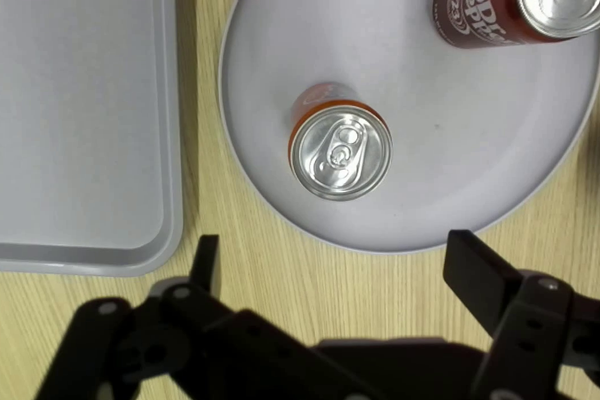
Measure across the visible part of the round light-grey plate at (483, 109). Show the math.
Actual size ≈ 26.0 cm
Opposite edges: (224, 122), (580, 132)
Apparent size = √((580 - 224)² + (132 - 122)²) = 356 px
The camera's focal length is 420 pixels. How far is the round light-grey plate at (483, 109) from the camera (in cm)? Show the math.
Depth = focal length · actual size / apparent size = 420 · 26.0 / 356 = 30.7 cm
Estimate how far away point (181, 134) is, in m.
0.322
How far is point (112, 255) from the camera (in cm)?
36.8
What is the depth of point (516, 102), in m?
0.310
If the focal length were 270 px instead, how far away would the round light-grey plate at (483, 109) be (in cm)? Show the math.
Depth = focal length · actual size / apparent size = 270 · 26.0 / 356 = 19.7 cm
